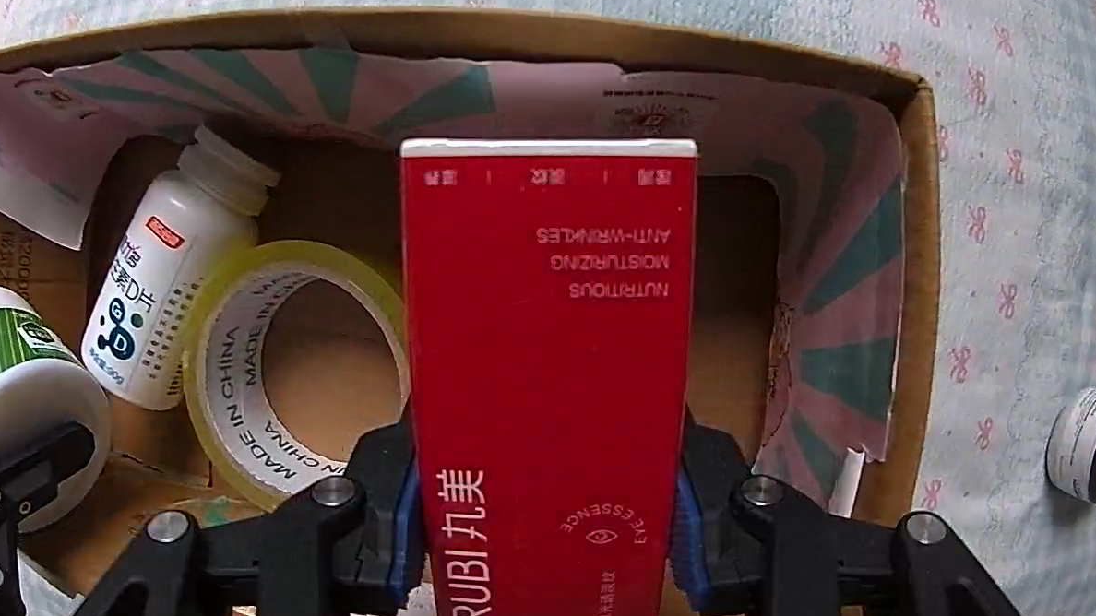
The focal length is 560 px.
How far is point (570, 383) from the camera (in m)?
0.08
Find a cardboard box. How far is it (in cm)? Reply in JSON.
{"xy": [339, 190], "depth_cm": 19.5}
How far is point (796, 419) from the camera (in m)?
0.15
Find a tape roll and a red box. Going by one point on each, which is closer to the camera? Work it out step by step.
Tape roll: at (267, 465), depth ≈ 16.9 cm
Red box: at (549, 261), depth ≈ 8.0 cm
Depths: 8.0 < 16.9
Answer: red box
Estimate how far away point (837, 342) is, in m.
0.14
